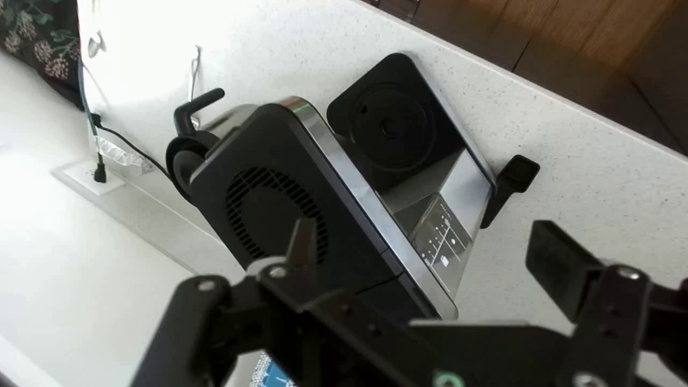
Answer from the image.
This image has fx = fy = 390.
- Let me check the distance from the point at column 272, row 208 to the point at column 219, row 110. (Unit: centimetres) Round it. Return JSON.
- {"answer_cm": 50}
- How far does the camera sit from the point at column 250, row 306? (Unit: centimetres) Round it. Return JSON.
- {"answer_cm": 11}
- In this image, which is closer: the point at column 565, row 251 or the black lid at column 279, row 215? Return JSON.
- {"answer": "point at column 565, row 251"}
